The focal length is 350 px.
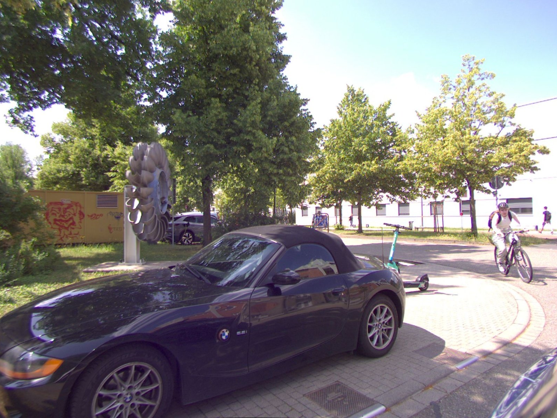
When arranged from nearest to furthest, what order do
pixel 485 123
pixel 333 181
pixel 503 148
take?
pixel 503 148 → pixel 485 123 → pixel 333 181

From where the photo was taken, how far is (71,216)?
1596 cm

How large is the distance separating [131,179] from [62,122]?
2500 centimetres

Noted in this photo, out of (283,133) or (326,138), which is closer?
(283,133)

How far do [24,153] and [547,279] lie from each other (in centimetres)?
9282

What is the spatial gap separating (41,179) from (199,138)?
2447 cm

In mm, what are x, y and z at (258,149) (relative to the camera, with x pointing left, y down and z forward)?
(602, -1632, 9931)

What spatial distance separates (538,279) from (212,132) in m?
8.90

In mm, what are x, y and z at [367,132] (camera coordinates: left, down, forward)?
(-5799, -4843, 23251)

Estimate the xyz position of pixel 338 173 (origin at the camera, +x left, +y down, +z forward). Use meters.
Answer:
(-3.65, -2.07, 21.54)

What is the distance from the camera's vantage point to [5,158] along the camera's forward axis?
72.5 m

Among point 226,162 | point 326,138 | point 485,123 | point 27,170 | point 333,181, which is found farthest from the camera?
point 27,170

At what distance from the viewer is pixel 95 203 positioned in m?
16.6

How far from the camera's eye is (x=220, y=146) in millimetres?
11837

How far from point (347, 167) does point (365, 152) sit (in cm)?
137

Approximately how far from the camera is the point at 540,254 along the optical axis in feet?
39.8

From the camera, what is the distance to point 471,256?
11.9 meters

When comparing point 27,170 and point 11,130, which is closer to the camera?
point 11,130

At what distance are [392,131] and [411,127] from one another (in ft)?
11.6

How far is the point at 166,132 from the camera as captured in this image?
14.7m

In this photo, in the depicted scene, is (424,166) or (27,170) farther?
(27,170)

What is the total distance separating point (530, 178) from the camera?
32.8 m

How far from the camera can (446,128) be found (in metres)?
18.2
